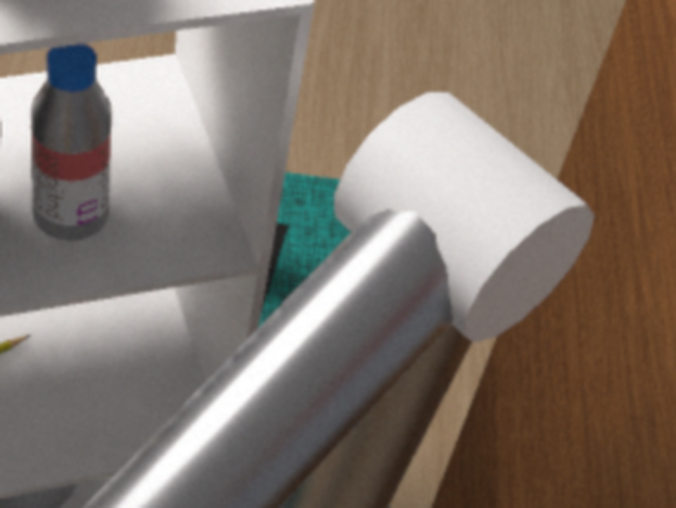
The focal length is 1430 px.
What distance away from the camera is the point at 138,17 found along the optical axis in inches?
28.68

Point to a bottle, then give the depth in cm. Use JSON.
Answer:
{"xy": [69, 145], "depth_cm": 83.9}

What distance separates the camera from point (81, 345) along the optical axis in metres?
1.11

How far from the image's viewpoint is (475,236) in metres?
0.71

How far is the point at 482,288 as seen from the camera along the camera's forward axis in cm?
71.0

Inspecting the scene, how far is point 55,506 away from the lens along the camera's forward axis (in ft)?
4.10
